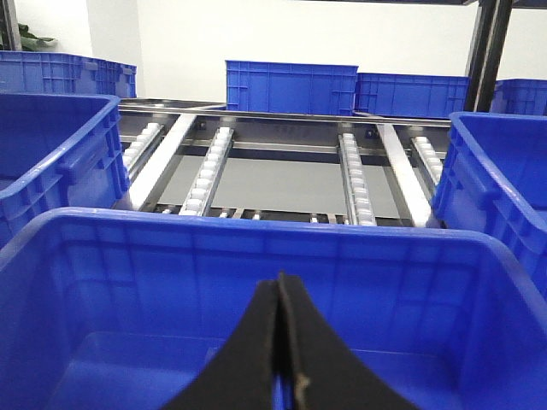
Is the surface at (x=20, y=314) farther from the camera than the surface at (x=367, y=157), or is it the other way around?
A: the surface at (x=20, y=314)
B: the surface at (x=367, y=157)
B
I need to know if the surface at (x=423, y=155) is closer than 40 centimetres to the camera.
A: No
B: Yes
A
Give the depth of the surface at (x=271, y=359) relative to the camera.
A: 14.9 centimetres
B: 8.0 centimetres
B
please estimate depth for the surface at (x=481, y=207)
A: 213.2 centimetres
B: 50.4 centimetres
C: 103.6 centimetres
B
